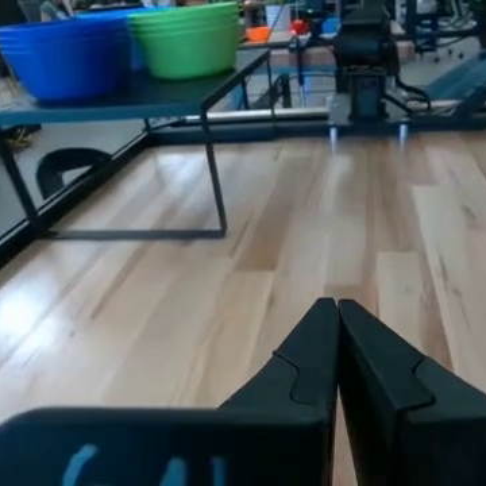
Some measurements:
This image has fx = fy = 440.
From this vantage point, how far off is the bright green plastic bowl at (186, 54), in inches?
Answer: approximately 17.4in
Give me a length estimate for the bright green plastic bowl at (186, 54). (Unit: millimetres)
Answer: approximately 96mm
